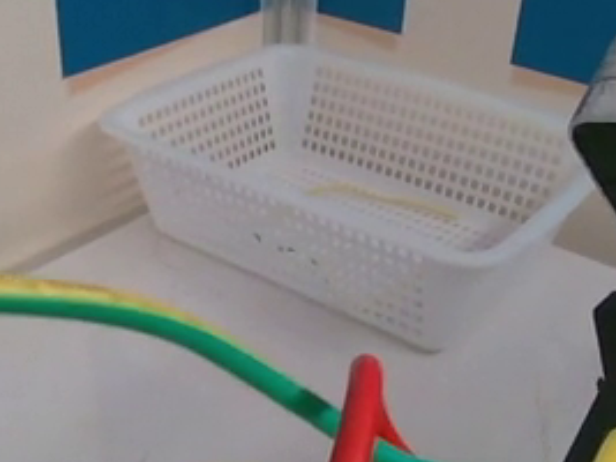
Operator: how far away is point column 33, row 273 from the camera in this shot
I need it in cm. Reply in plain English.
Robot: From the viewpoint of this photo, point column 33, row 273 is 70.5 cm away.
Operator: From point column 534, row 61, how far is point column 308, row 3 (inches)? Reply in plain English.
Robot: Measured point to point, point column 534, row 61 and point column 308, row 3 are 9.2 in apart.
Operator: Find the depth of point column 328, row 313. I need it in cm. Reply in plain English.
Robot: From the lens, point column 328, row 313 is about 67.2 cm away.
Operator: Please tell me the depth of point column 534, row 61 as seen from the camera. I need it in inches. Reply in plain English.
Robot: From the viewpoint of this photo, point column 534, row 61 is 31.0 in away.
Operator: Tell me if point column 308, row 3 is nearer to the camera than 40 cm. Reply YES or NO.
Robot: NO.
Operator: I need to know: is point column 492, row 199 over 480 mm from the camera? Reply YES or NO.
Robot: YES.
